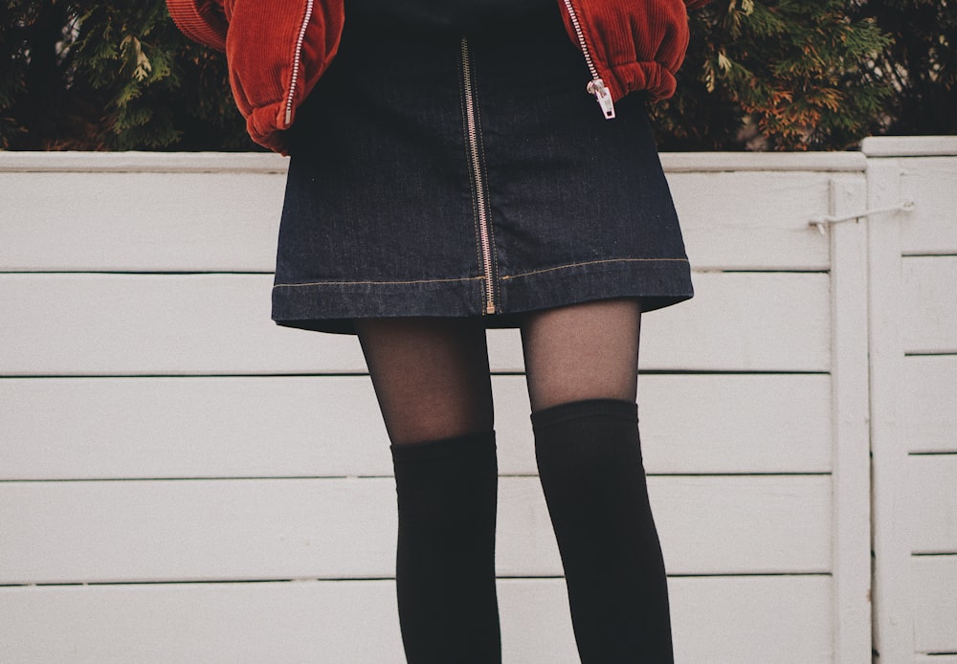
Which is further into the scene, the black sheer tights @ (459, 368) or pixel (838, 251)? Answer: pixel (838, 251)
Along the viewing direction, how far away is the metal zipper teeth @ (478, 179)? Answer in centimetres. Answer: 132.5 cm
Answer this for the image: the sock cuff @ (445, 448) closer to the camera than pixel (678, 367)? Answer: yep
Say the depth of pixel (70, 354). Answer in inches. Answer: 71.6 in
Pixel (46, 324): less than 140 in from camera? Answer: yep
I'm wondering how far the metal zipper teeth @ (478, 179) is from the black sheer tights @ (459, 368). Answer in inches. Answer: 9.0 in
